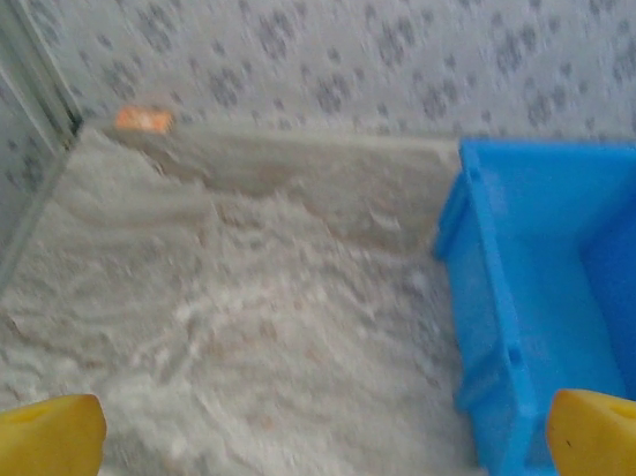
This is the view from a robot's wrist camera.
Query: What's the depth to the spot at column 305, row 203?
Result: 45.3 centimetres, roughly.
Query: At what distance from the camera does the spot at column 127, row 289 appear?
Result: About 39.5 centimetres.
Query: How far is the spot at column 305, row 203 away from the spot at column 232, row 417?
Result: About 21.2 centimetres, straight-line.
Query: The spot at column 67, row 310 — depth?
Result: Roughly 38.2 centimetres from the viewpoint.
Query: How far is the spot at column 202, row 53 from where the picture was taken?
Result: 46.2 centimetres or so.
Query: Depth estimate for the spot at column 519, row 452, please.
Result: 25.2 centimetres.
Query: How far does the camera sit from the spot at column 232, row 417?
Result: Estimated at 33.7 centimetres.
